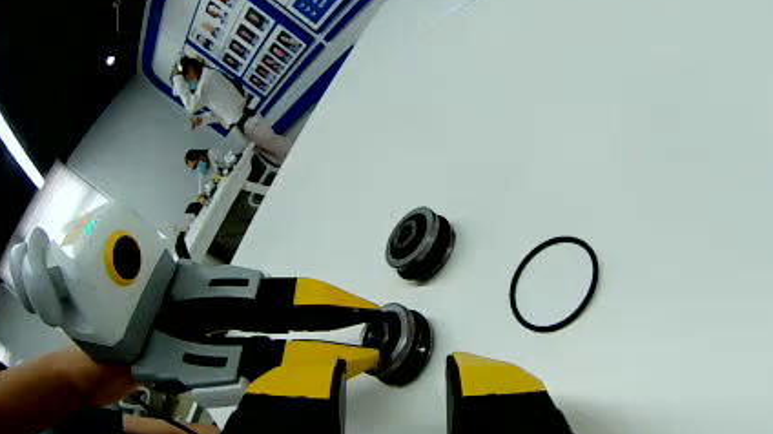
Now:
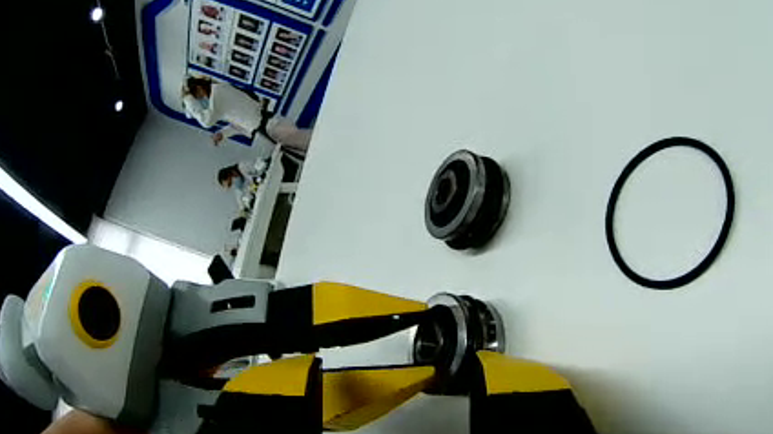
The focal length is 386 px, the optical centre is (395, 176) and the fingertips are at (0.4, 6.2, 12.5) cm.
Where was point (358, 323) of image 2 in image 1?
[326, 311]
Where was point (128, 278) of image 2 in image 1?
[150, 239]
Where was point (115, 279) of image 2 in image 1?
[142, 237]
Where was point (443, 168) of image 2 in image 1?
[408, 217]
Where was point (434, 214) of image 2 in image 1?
[394, 249]
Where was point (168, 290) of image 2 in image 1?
[174, 262]
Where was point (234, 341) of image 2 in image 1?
[226, 313]
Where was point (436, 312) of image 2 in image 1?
[387, 315]
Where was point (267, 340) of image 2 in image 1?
[255, 316]
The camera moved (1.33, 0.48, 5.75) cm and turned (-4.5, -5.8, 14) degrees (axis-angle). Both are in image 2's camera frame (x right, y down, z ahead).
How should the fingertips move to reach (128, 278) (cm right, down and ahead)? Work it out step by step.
Match in image 1: (150, 239)
Lens distortion: too large to triangulate
Depth by eye ≈ 13.8 cm
Right of the camera ≈ -11.9 cm
Down from the camera ≈ 4.5 cm
From the fingertips = (right, down, depth) - fingertips = (-11.9, 4.5, 13.8) - (0.4, 6.2, 12.5) = (-12.3, -1.7, 1.3) cm
If I closed now, would that point be between the fingertips? no
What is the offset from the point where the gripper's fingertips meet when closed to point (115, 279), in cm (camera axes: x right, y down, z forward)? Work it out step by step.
Match in image 1: (142, 237)
Lens distortion: too large to triangulate
Depth by eye ≈ 13.2 cm
Right of the camera ≈ -12.2 cm
Down from the camera ≈ 4.5 cm
From the fingertips = (right, down, depth) - fingertips = (-12.2, 4.5, 13.2) - (0.4, 6.2, 12.5) = (-12.6, -1.7, 0.7) cm
If I closed now, would that point be between the fingertips? no
